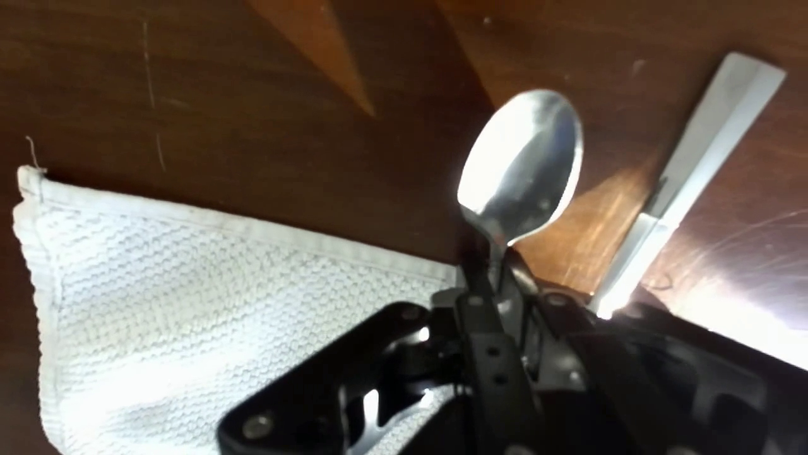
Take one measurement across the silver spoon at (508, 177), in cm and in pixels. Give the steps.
Actual size ≈ 3.4 cm
Endpoints: (472, 147), (557, 217)
Size in pixels = sqrt((557 - 472)^2 + (217 - 147)^2) = 110 px
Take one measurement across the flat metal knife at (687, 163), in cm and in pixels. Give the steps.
Actual size ≈ 9.3 cm
Endpoints: (592, 300), (760, 60)
Size in pixels = sqrt((760 - 592)^2 + (300 - 60)^2) = 293 px
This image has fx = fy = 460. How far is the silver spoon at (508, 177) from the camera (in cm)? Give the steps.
Depth = focal length * actual size / size in pixels = 460 * 3.4 / 110 = 14.2 cm
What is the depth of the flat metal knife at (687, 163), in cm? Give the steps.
Depth = focal length * actual size / size in pixels = 460 * 9.3 / 293 = 14.6 cm
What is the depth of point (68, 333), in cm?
19.5
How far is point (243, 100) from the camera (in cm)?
14.4
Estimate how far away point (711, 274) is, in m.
0.17
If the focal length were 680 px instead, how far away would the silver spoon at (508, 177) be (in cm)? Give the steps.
Depth = focal length * actual size / size in pixels = 680 * 3.4 / 110 = 21.0 cm
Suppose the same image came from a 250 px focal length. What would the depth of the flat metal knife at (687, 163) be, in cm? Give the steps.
Depth = focal length * actual size / size in pixels = 250 * 9.3 / 293 = 7.9 cm
